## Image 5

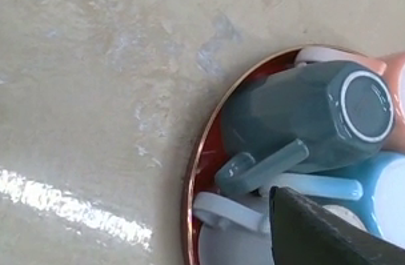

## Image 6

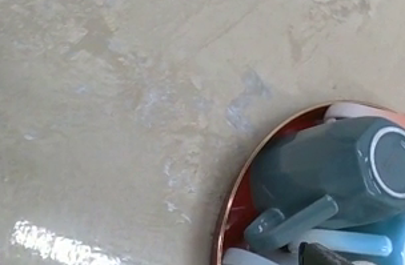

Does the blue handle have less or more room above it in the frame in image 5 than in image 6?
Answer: less
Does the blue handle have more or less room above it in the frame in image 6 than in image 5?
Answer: more
